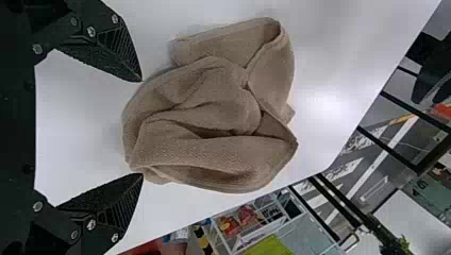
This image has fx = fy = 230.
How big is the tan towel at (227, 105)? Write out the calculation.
Physical size ≈ 25.1 cm
Edge pixels: (123, 111), (286, 103)
Size in the image = √((286 − 123)² + (111 − 103)²) = 163 px
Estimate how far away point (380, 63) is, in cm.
55.4
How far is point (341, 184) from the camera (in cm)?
469.4
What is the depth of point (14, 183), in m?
0.091
